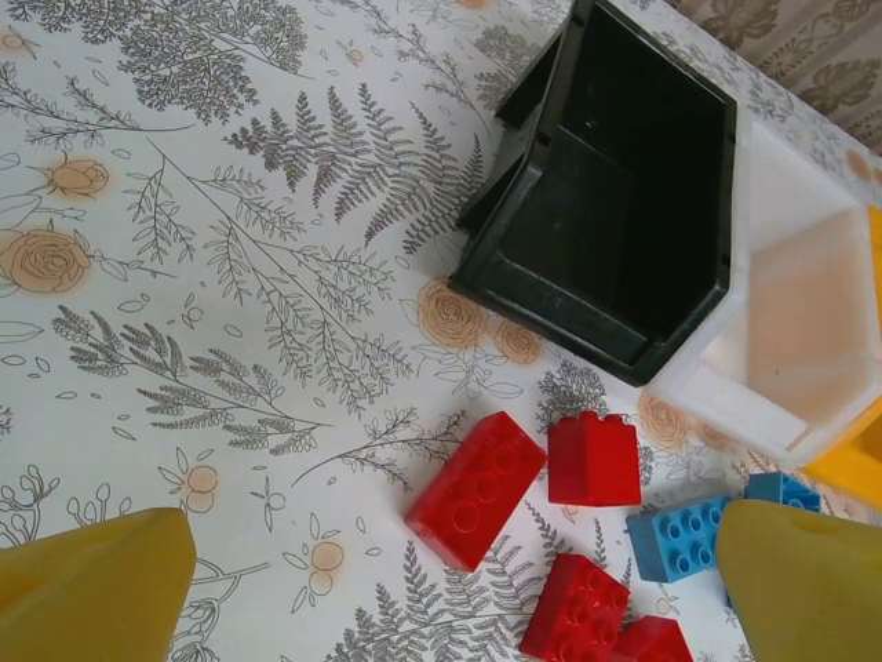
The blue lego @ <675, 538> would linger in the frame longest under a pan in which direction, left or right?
Right.

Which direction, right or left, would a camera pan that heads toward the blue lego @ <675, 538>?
Right.

